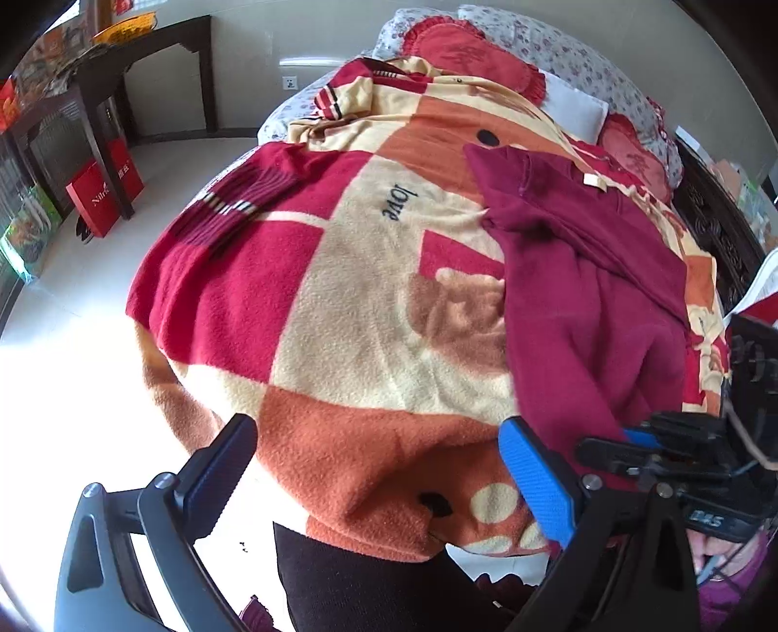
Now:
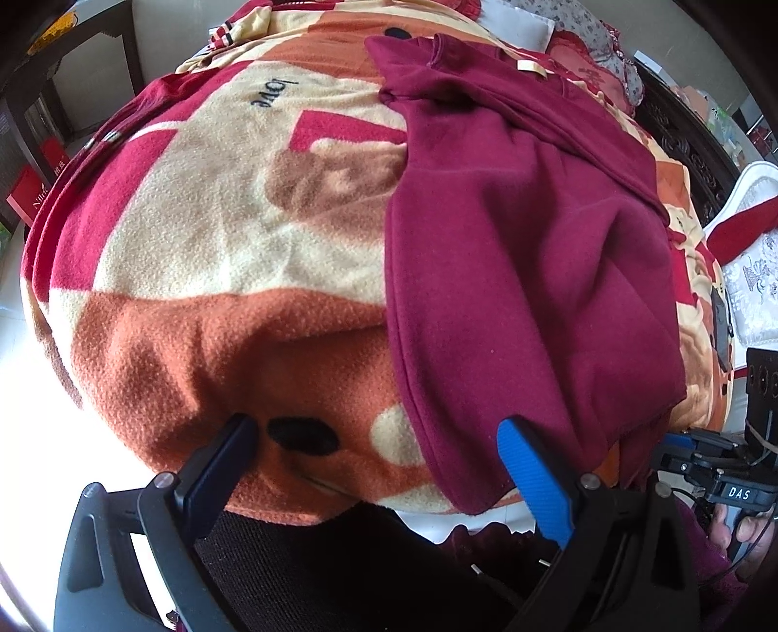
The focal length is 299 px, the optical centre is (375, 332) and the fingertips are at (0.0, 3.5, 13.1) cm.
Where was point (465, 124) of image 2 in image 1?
[547, 259]
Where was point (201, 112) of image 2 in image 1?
[341, 213]
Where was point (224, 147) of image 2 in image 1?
[367, 260]
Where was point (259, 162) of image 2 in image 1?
[397, 282]
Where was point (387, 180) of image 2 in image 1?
[492, 317]
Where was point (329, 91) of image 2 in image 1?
[443, 209]
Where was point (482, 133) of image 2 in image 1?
[559, 270]
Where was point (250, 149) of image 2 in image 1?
[389, 267]
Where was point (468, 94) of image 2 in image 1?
[551, 228]
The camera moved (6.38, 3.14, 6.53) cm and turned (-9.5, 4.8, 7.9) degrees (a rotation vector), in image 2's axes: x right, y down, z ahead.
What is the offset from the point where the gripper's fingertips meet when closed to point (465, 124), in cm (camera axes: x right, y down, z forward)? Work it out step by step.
Same point in image 1: (547, 259)
Lens distortion: too large to triangulate
Estimated depth ≈ 19.0 cm
Right of the camera ≈ 7.2 cm
Down from the camera ≈ -16.8 cm
Offset = (right, down, depth) - fingertips = (7.2, -16.8, 19.0) - (0.0, 3.5, 13.1) = (7.2, -20.3, 5.9) cm
Would closing now pinch that exact spot? no
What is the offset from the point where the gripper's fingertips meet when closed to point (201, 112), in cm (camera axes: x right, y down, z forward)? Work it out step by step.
Same point in image 1: (341, 213)
Lens distortion: too large to triangulate
Estimated depth ≈ 14.6 cm
Right of the camera ≈ -12.9 cm
Down from the camera ≈ -16.2 cm
Offset = (right, down, depth) - fingertips = (-12.9, -16.2, 14.6) - (0.0, 3.5, 13.1) = (-12.9, -19.7, 1.5) cm
Would closing now pinch that exact spot? no
